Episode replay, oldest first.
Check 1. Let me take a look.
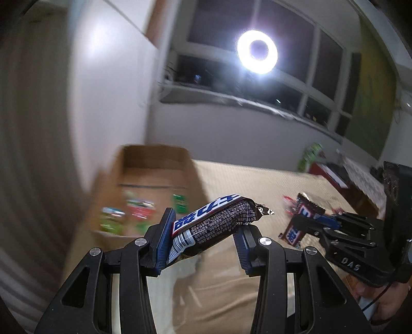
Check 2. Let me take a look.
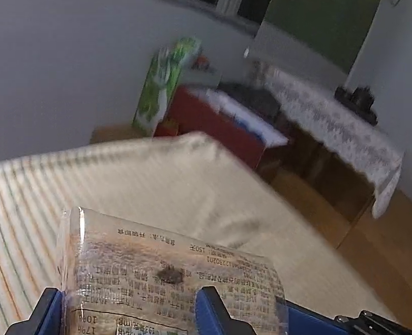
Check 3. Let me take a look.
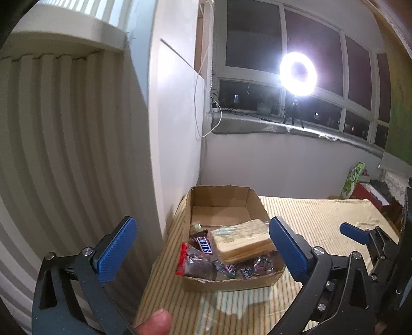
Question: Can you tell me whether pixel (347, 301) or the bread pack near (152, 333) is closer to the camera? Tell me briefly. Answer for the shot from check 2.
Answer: I'd say the bread pack near (152, 333).

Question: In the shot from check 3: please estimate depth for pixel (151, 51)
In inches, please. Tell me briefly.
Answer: I'd estimate 5.7 inches.

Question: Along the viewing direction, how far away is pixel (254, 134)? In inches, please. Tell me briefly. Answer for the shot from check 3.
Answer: The camera is 30.7 inches from pixel (254, 134).

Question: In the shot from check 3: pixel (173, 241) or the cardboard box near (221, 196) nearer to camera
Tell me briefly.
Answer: Pixel (173, 241) is closer.

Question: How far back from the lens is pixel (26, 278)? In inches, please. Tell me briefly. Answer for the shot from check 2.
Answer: Looks like 6.5 inches.

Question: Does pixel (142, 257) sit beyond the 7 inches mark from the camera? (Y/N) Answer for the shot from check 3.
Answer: Y

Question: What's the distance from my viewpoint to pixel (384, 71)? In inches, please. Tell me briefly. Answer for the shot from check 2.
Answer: Its depth is about 79.7 inches.

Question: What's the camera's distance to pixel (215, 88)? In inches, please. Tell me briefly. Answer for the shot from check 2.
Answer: Looks like 37.6 inches.

